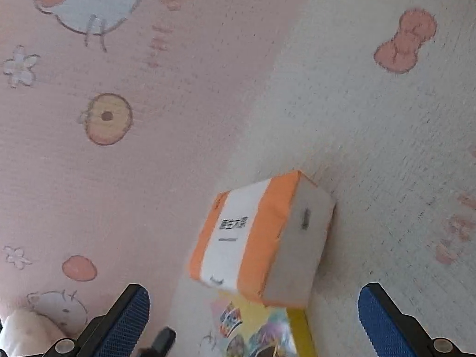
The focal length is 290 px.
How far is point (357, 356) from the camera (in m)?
0.171
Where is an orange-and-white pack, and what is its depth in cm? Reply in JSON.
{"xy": [262, 237], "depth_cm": 18.3}
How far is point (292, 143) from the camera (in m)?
0.252
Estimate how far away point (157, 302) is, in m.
0.494
